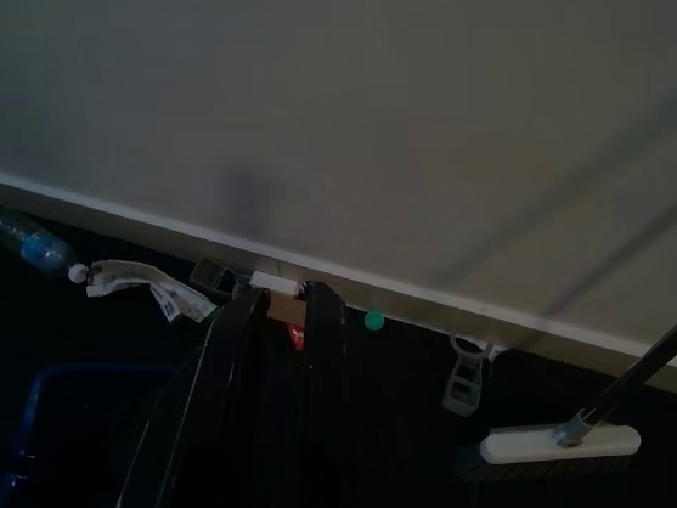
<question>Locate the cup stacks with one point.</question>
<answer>I don't see the cup stacks anywhere in the frame.</answer>
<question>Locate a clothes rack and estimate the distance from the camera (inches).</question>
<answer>This image doesn't seem to have a clothes rack in it.</answer>
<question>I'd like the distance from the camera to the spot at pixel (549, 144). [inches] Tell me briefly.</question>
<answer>Estimated at 17.0 in.</answer>
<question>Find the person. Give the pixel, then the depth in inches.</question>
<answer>I'd need a view that shows the person, and this one doesn't.</answer>
